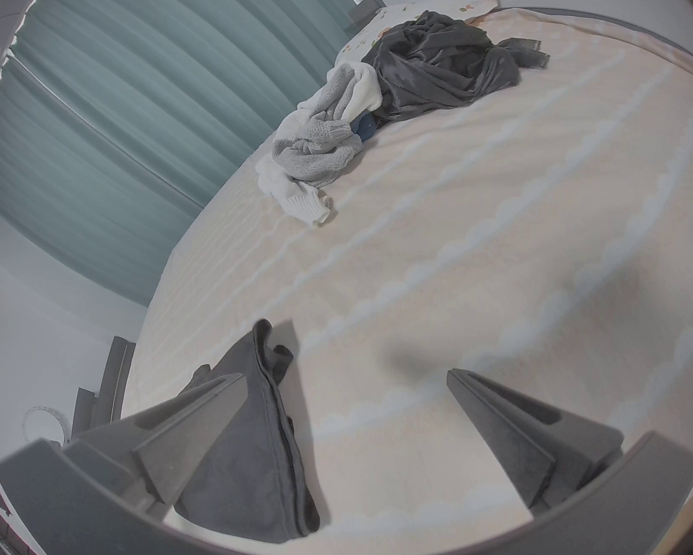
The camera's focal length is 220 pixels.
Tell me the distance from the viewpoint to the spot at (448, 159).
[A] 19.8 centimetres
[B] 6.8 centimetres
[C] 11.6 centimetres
A

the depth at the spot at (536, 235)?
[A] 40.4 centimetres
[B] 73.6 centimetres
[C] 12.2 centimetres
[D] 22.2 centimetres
C

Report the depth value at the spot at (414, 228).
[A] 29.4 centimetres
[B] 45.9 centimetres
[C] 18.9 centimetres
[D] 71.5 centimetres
C

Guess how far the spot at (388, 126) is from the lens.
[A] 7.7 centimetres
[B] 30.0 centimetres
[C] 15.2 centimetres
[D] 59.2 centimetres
B

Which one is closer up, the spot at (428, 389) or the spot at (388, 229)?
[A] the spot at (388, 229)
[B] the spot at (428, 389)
B

